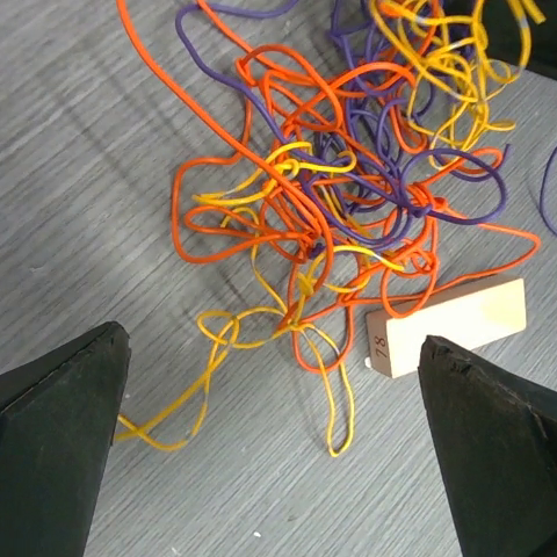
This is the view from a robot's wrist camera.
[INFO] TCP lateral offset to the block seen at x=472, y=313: Right: 8 cm.
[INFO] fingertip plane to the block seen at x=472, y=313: 4 cm.
